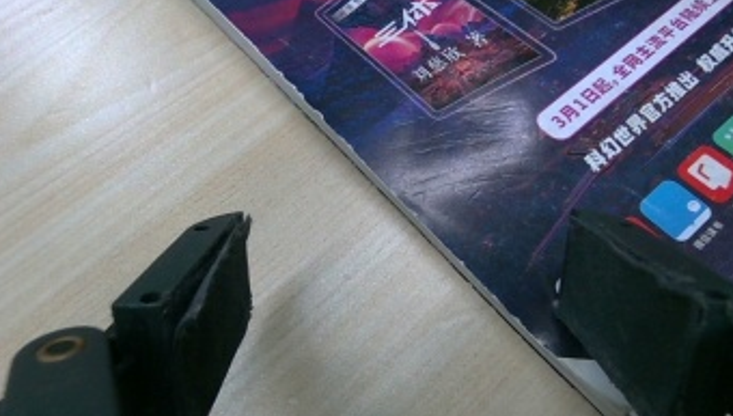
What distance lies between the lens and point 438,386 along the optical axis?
0.352 ft

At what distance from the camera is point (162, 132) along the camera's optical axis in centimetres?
14.3

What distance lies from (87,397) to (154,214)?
84 millimetres

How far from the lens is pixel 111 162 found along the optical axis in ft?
0.46

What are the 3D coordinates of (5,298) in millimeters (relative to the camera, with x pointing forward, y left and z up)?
(125, 97, -24)

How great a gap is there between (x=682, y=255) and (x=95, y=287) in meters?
0.13

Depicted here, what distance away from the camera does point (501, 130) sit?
4.95 inches

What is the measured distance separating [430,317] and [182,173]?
0.267 ft

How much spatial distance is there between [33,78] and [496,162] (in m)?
0.15

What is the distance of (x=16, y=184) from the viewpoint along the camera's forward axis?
13.9 cm

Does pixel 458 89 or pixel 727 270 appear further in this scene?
pixel 458 89

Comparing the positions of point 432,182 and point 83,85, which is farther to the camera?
point 83,85

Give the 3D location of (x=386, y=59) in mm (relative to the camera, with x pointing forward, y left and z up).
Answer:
(139, -6, 44)

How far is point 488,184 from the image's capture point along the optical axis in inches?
4.72

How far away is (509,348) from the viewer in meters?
0.11

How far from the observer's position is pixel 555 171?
0.392 feet

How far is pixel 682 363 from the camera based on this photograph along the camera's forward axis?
0.06m

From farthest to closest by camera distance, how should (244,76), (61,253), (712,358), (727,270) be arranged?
1. (244,76)
2. (61,253)
3. (727,270)
4. (712,358)

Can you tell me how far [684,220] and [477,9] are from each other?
0.08 metres

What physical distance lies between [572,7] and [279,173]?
10.2cm

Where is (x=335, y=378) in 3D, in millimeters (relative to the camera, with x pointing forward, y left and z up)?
(110, 7, -40)

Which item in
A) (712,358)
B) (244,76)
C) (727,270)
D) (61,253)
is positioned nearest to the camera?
(712,358)
